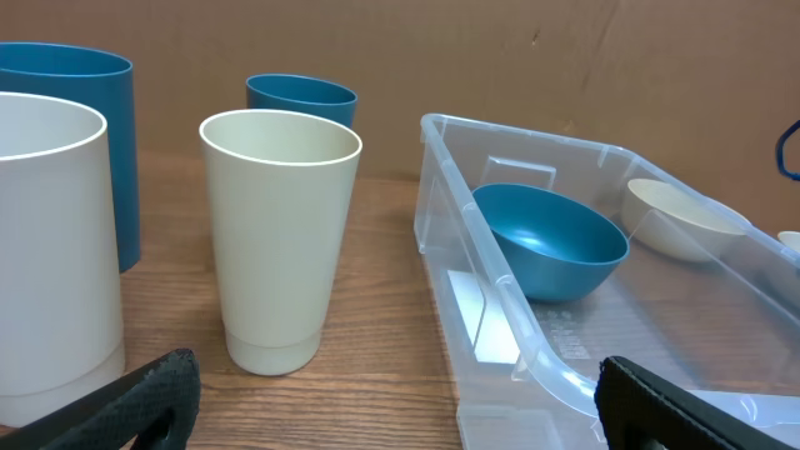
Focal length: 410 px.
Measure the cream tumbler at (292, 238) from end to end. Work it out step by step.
Actual size: about 17.6 cm
Opposite edges: (277, 111), (308, 361)
Size in the image = sqrt((308 - 277)^2 + (361 - 111)^2) = 252 px
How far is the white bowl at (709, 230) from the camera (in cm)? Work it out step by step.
Actual size: about 6.1 cm
Opposite edges: (668, 254), (690, 197)
Size in the image = sqrt((690 - 668)^2 + (254 - 197)^2) = 61 px
Distance from the camera = focal length * actual size / size in the image = 410 * 6.1 / 61 = 41.0 cm
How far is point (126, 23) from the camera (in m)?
0.477
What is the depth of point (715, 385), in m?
0.347
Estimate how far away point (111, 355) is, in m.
0.233
